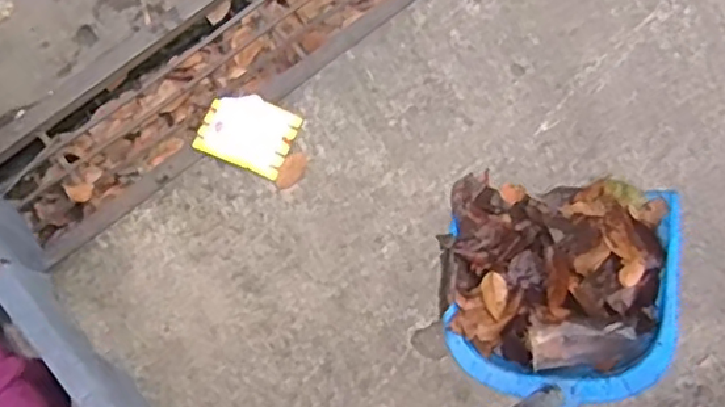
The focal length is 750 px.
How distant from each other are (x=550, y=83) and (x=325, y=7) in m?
0.495

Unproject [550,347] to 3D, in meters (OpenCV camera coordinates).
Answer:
(0.218, 0.166, 0.866)

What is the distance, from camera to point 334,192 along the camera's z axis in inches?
54.98

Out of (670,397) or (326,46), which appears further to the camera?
(326,46)

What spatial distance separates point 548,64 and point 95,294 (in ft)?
3.148

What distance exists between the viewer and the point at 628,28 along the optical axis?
149.6 cm

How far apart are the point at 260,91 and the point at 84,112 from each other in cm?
35.8

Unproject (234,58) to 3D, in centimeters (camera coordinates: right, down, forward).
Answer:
(-26.1, -29.6, 152.9)

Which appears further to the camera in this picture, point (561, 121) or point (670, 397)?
point (561, 121)

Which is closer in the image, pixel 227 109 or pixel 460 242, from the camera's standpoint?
pixel 460 242

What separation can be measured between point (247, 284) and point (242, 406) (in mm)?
212

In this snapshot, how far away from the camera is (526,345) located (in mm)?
913

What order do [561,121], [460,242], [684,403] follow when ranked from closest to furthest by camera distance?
[460,242]
[684,403]
[561,121]

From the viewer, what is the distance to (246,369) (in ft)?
4.302

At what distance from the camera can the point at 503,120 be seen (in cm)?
143.8

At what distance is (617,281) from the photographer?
33.84 inches

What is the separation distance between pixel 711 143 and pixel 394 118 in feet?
1.982

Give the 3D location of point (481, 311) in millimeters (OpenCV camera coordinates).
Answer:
(146, 133, 921)

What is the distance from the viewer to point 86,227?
4.508 feet

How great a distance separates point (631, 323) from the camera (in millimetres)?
846

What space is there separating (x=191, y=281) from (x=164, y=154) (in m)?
0.262

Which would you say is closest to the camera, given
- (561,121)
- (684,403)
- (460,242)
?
(460,242)

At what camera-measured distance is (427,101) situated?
4.743 ft
